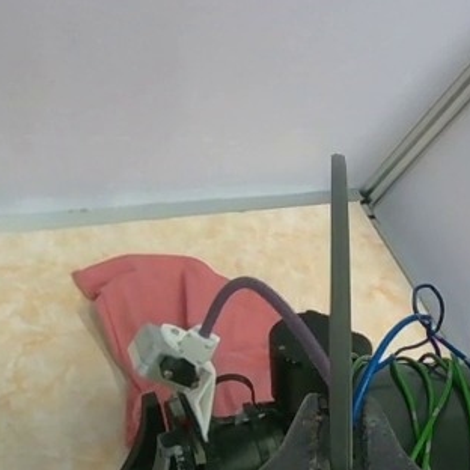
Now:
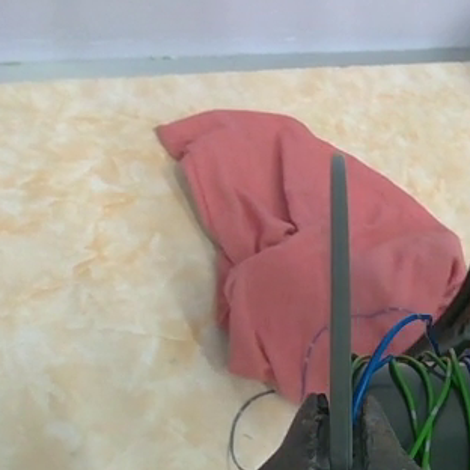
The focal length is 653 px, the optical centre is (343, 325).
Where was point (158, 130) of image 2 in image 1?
[75, 274]
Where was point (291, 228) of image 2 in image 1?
hidden
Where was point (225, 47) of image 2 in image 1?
[136, 199]
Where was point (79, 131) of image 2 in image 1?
[2, 279]
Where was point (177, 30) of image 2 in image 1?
[92, 188]
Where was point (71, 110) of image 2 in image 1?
out of view
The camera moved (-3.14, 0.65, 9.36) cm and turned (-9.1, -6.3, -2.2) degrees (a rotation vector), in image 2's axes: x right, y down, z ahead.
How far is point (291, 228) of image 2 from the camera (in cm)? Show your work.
Same point in image 1: hidden, so can't triangulate
Depth by eye ≈ 55.5 cm
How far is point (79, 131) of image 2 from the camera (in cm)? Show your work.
Same point in image 1: (2, 279)
Lens distortion: small
With the camera's turn undone = (2, 279) rotated by (9.1, 6.3, 2.2) degrees = (86, 166)
Parallax in y = 166 − 131 = 35 px
Pixels from centre = 166 − 325 = -159 px
Depth = (focal length × move down − pixels from centre × move ahead) / parallax = (653 × 0.65 − (-159) × 9.36) / 35 = (424.45 − (-1488.24)) / 35 = 1912.69 / 35 = 54.6 cm
